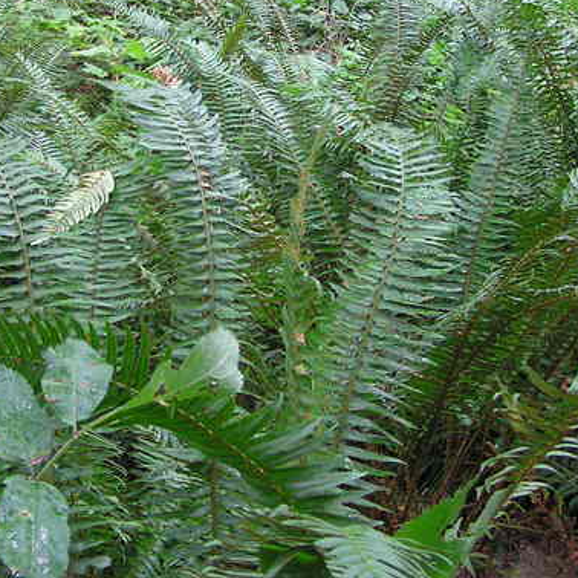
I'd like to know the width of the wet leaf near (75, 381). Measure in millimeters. 51 mm.
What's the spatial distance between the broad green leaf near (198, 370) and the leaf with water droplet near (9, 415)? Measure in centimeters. 15.5 cm.
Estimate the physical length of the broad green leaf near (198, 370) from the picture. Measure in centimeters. 9.3 cm.
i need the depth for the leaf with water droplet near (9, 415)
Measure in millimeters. 852 mm.
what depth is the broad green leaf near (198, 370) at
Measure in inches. 32.4 in.
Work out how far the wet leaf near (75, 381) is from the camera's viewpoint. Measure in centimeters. 84.8 cm.
